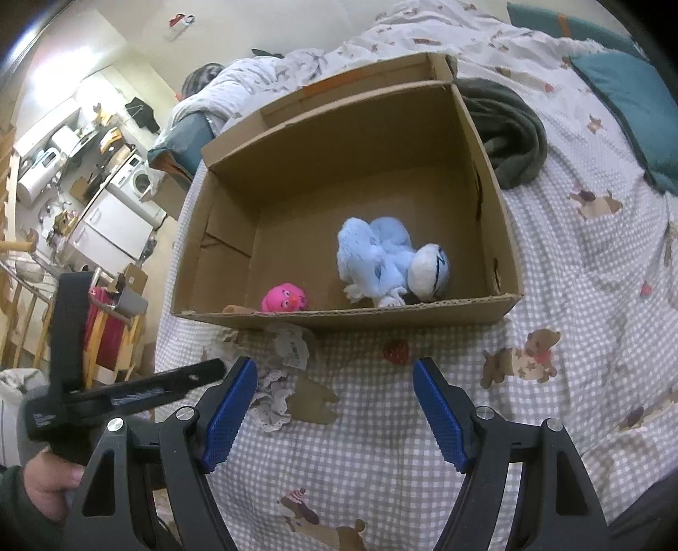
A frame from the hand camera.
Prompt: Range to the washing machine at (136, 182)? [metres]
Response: I'd estimate 2.014 metres.

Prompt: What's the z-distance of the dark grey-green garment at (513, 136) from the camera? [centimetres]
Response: The camera is 20.4 centimetres from the dark grey-green garment at (513, 136).

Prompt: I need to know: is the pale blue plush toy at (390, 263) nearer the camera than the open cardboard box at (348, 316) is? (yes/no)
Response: No

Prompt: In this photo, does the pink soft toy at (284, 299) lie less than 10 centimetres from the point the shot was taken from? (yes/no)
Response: No

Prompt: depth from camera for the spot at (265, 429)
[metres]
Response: Approximately 0.200 metres.

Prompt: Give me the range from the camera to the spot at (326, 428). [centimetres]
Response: It's about 19.1 centimetres away.

